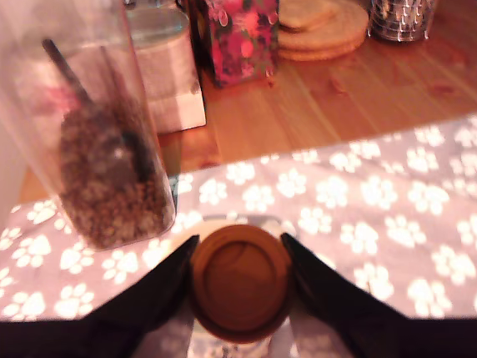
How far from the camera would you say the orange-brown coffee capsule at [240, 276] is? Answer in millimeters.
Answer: I'd estimate 104 millimeters.
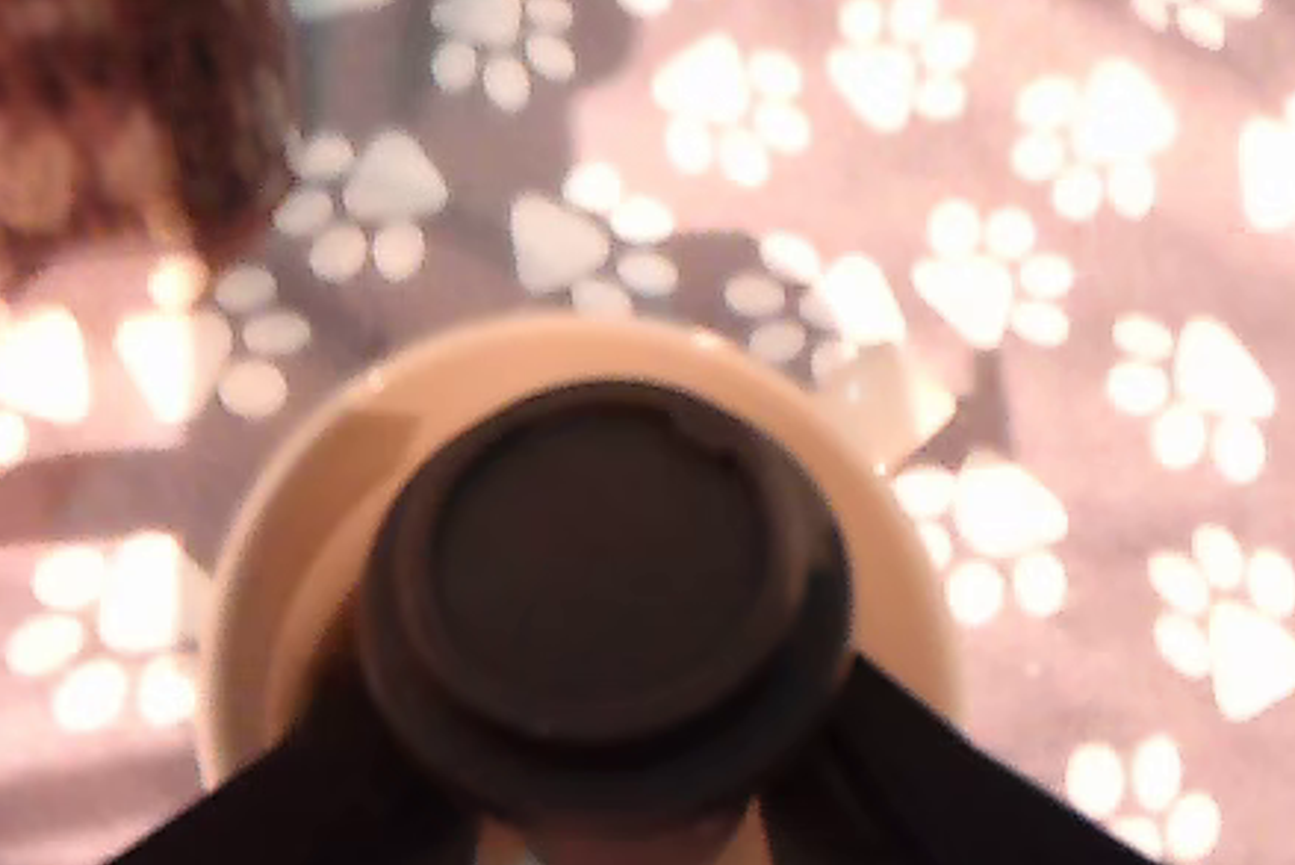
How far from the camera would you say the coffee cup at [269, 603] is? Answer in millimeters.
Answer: I'd estimate 153 millimeters.
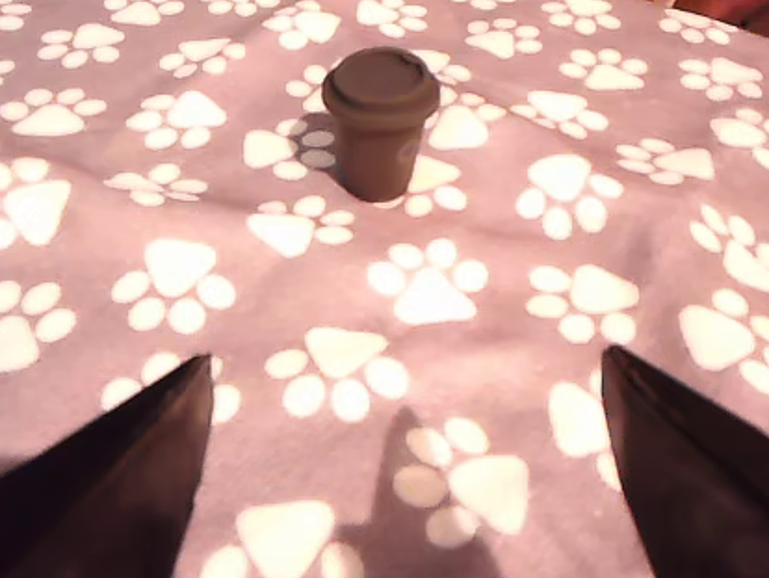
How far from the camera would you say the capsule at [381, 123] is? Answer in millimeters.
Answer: I'd estimate 239 millimeters.
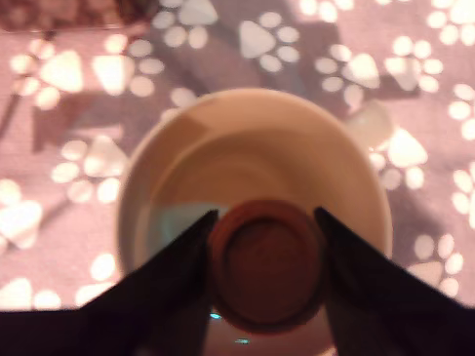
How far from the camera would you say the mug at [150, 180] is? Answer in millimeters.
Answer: I'd estimate 154 millimeters.
